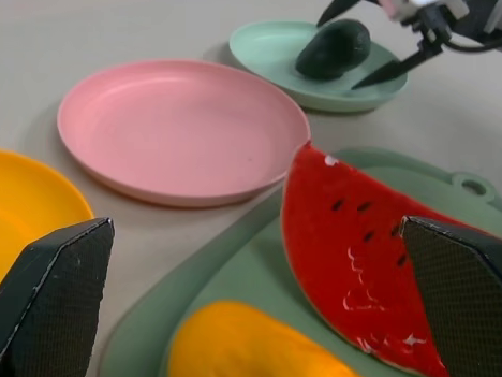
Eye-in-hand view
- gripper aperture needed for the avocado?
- 1.9 inches
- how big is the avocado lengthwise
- 3.0 inches
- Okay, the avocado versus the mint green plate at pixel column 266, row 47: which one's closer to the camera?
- the avocado
